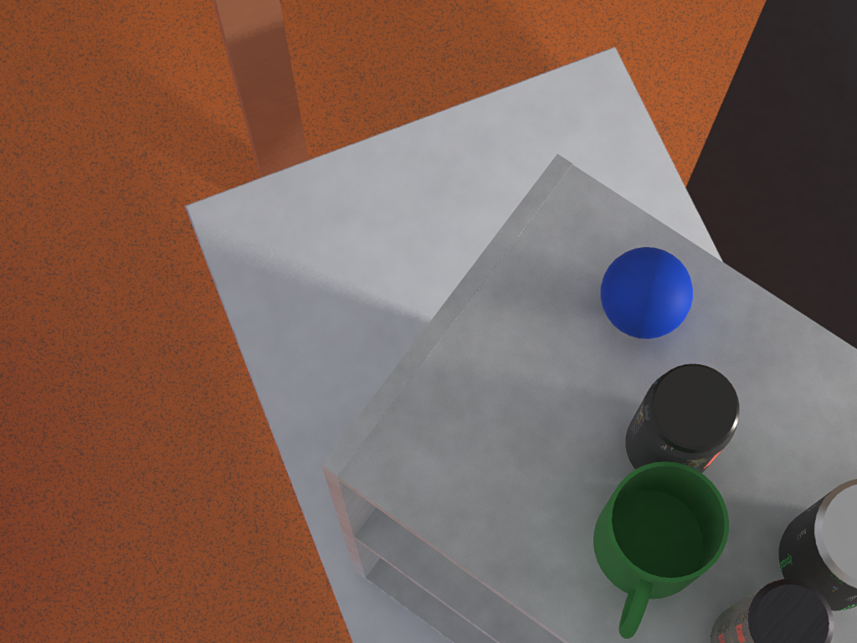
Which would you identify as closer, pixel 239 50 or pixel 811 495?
pixel 811 495

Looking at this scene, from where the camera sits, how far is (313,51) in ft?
8.916

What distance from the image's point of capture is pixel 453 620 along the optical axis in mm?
1547

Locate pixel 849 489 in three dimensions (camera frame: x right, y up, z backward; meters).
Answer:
(0.273, -0.109, -0.948)

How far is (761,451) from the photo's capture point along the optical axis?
42.07 inches

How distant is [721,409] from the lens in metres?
0.958

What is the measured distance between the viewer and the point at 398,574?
61.50 inches

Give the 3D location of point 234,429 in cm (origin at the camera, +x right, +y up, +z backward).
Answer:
(-33.1, -18.5, -249.5)

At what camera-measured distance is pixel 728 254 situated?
234.8 centimetres

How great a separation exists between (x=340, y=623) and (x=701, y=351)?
1.429 metres

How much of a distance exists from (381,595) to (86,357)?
3.702 feet

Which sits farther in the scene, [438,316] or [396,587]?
[396,587]

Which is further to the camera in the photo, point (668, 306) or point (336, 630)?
point (336, 630)

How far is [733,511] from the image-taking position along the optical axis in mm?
1055

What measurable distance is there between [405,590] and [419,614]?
0.095 ft

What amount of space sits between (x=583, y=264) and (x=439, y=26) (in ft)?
5.585

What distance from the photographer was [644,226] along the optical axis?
1123mm
